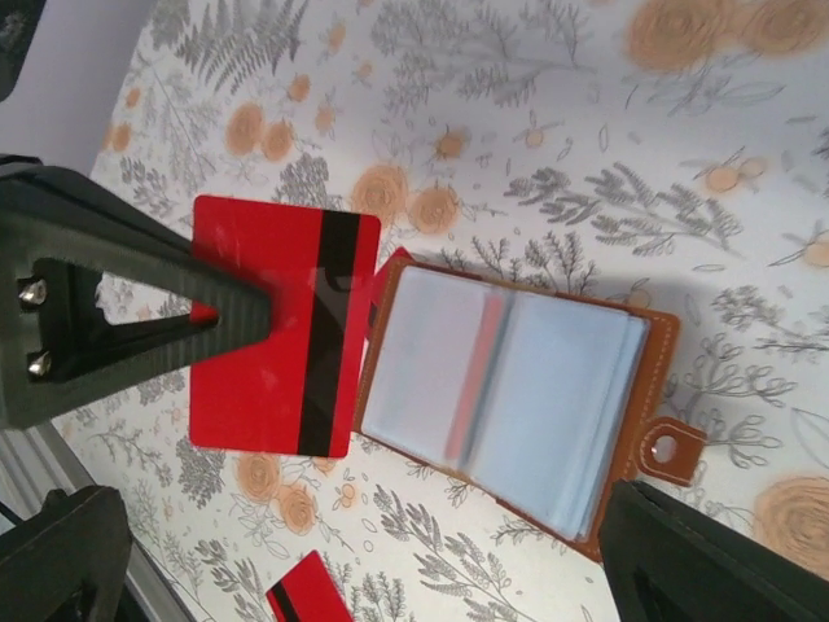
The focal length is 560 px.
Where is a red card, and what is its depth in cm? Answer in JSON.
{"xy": [273, 389], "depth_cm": 17.4}
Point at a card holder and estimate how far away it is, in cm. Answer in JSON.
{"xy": [514, 394], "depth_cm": 26.2}
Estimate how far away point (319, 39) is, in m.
0.388
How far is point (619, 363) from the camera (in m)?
0.224
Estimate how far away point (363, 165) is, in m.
0.351
